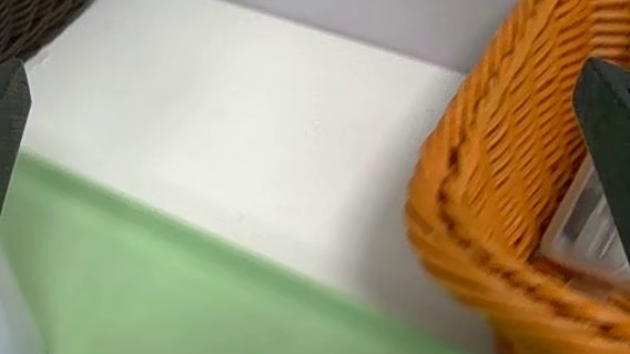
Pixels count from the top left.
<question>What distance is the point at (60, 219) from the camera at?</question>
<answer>12.2 in</answer>
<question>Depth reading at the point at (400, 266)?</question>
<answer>12.2 in</answer>
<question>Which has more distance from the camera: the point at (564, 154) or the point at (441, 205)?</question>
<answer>the point at (564, 154)</answer>
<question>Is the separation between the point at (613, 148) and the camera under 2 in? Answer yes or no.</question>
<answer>no</answer>
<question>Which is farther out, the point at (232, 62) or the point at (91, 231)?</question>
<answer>the point at (232, 62)</answer>
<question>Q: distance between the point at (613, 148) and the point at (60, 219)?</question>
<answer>9.8 in</answer>
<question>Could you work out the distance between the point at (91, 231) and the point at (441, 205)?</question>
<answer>6.4 in</answer>
